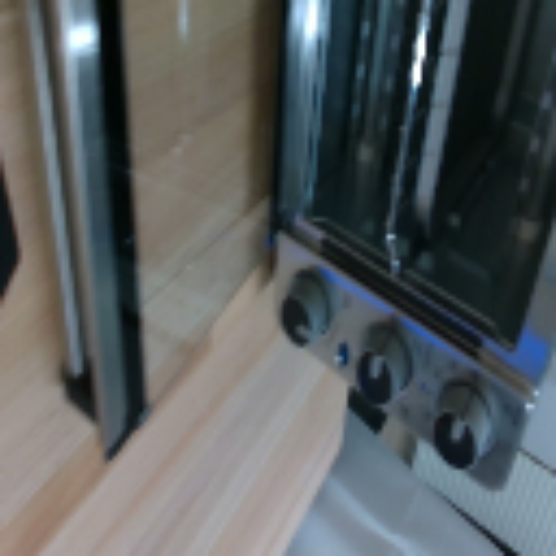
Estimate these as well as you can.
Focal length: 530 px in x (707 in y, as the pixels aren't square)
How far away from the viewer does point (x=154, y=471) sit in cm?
39
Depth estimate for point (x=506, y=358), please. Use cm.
34
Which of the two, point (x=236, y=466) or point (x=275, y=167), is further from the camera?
point (x=236, y=466)
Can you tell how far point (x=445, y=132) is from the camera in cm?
35
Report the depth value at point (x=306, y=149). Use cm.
39
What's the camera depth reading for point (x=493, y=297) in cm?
36
